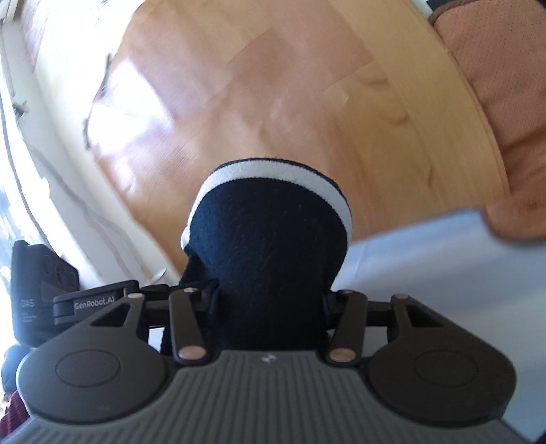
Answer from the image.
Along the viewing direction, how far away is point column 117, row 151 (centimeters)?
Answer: That's 52.3 centimeters.
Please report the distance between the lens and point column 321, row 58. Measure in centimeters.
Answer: Roughly 26.2 centimeters.
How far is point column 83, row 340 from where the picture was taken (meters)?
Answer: Point column 83, row 340 sits about 0.051 meters away.
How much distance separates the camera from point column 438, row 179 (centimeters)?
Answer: Roughly 26.2 centimeters.
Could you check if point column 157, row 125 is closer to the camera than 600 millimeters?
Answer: yep
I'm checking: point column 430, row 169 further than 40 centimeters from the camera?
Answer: nope
